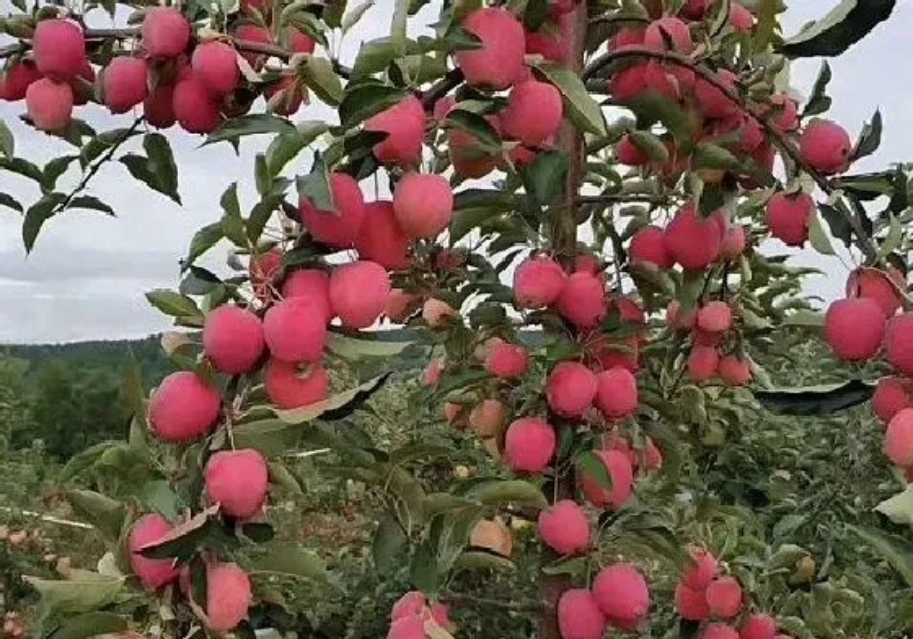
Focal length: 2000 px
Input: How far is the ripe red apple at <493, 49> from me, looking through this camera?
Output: 1.45 meters
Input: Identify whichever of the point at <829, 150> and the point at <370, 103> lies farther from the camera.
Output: the point at <829, 150>
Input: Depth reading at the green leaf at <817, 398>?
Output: 1.61 meters
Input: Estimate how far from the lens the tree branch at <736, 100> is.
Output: 1.65 meters
